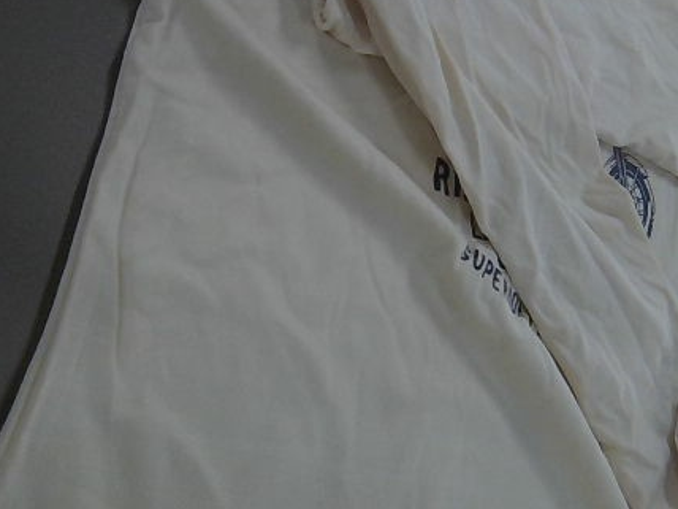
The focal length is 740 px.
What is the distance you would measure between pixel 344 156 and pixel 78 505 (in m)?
0.147

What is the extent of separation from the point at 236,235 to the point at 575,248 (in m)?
0.168

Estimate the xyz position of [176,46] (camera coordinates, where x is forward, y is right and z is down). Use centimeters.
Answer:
(24.4, -5.4, -6.9)

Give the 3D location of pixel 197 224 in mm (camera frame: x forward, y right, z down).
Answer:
(245, -47, -10)

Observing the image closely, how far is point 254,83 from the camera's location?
25.8 cm

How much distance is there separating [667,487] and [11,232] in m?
0.340

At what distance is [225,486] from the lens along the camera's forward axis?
0.243 meters

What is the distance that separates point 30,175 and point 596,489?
278mm

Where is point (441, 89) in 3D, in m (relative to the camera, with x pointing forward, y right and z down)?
(0.288, 0.040, -0.065)

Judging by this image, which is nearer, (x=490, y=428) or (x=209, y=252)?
(x=209, y=252)

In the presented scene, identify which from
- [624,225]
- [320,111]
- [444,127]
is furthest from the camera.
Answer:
[624,225]

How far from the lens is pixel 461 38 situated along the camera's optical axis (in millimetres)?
315

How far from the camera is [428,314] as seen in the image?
0.989ft

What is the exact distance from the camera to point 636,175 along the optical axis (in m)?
0.404

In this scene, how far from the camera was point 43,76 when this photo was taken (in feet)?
0.722

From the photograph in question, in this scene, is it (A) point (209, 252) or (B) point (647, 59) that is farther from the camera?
(B) point (647, 59)

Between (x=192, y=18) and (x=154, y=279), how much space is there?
0.089m

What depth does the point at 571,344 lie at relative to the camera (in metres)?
0.337

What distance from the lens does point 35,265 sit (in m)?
0.215

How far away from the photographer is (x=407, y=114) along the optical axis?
30.6 cm

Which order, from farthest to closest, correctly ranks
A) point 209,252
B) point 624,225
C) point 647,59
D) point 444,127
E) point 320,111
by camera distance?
point 647,59 > point 624,225 > point 444,127 > point 320,111 > point 209,252

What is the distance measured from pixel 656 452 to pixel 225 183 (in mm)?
270

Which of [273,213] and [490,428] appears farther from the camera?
[490,428]
